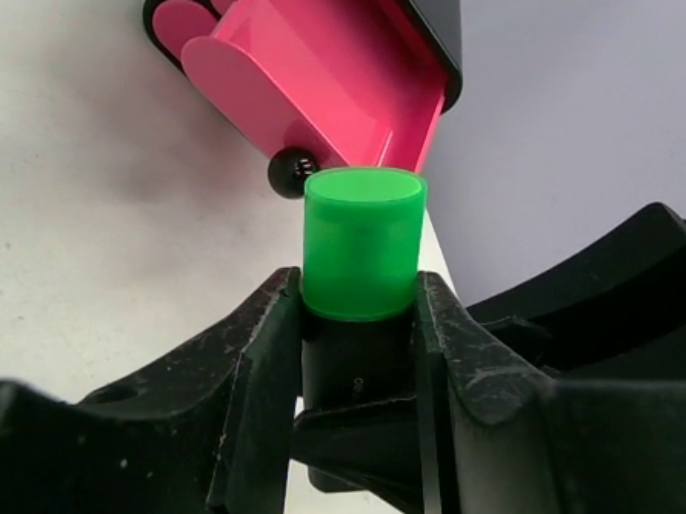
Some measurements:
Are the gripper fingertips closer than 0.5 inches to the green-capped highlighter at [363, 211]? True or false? false
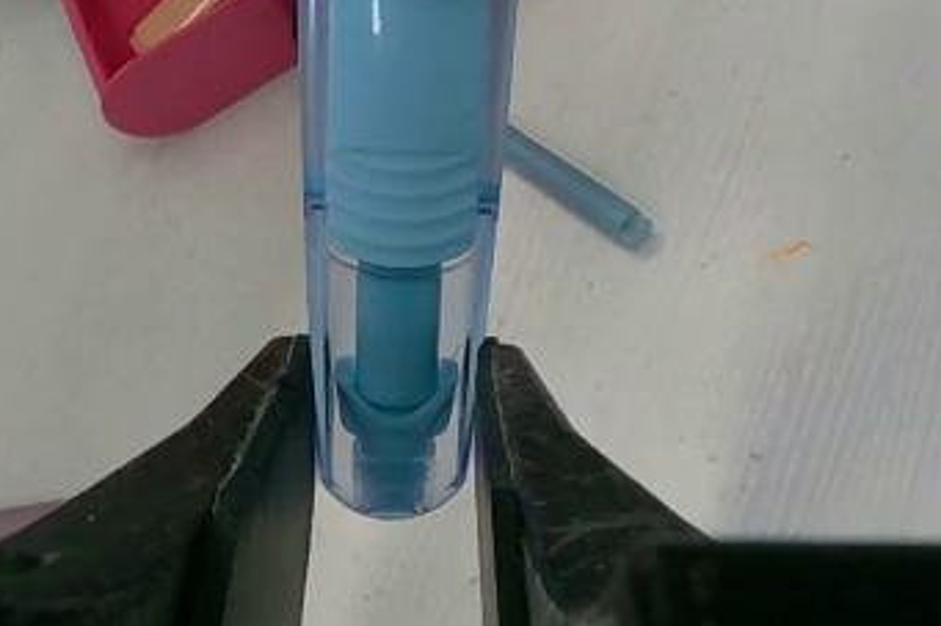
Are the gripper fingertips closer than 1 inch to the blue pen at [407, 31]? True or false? false
